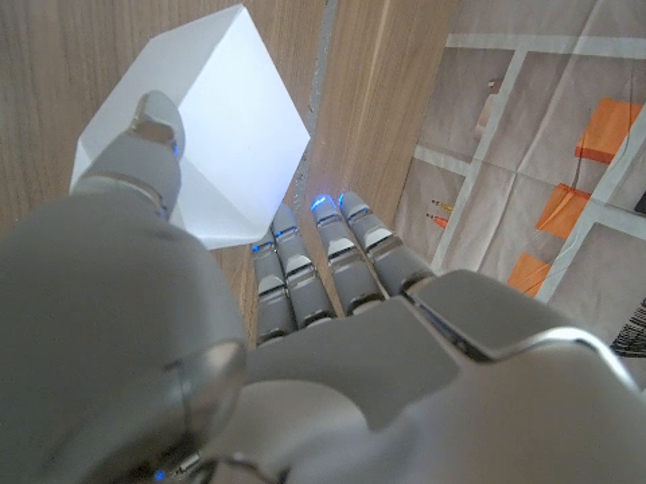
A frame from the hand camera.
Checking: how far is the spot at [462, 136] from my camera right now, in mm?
511 millimeters.
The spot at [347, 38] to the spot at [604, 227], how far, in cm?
38.9 centimeters.
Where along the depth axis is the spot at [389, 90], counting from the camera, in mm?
479 millimeters.
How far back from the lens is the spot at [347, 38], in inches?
15.5 inches.
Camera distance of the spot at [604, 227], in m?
0.389 meters.
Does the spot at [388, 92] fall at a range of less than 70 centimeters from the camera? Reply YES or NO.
YES.
